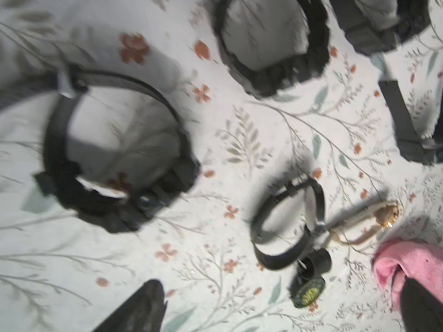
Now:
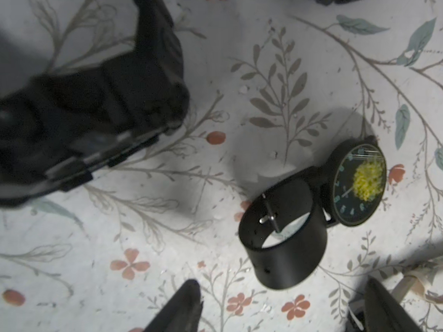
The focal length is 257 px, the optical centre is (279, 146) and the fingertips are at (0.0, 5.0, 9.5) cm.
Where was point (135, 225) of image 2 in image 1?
[167, 230]
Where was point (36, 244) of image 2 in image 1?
[113, 249]
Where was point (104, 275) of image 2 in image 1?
[151, 261]
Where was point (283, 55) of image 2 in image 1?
[242, 122]
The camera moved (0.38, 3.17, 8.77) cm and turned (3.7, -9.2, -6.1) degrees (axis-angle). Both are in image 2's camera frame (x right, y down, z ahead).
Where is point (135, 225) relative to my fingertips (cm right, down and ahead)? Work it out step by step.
In image 1: (167, 230)
Lens distortion: small
With the camera's turn undone = (167, 230) rotated by (-3.7, 9.2, 6.1) degrees = (203, 233)
Parallax in x = 203 - 135 = 68 px
Pixels from centre = 203 - 279 = -76 px
Depth = (focal length × move right - pixels from centre × move ahead) / parallax = (257 × 0.38 - (-76) × 8.77) / 68 = (97.66 - (-666.52)) / 68 = 764.18 / 68 = 11.2 cm
Right of the camera = (x - centre x) × depth / focal length = (135 - 279) × 11.2 / 257 = -6.3 cm
Down from the camera = (y - centre y) × depth / focal length = (225 - 146) × 11.2 / 257 = 3.4 cm
Offset = (right, down, depth) - fingertips = (-6.3, 3.4, 11.2) - (0.0, 5.0, 9.5) = (-6.3, -1.6, 1.7) cm
Is that point where the fingertips would close? no
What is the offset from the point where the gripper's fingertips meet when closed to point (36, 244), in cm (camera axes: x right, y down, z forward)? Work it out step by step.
In image 1: (113, 249)
Lens distortion: small
With the camera's turn undone = (113, 249) rotated by (-3.7, 9.2, 6.1) degrees = (153, 244)
Parallax in x = 153 - 36 = 117 px
Pixels from centre = 153 - 279 = -126 px
Depth = (focal length × move right - pixels from centre × move ahead) / parallax = (257 × 0.38 - (-126) × 8.77) / 117 = (97.66 - (-1105.02)) / 117 = 1202.68 / 117 = 10.3 cm
Right of the camera ≈ -9.8 cm
Down from the camera ≈ 3.7 cm
Offset = (right, down, depth) - fingertips = (-9.8, 3.7, 10.3) - (0.0, 5.0, 9.5) = (-9.8, -1.3, 0.8) cm
Is that point where the fingertips would close? no
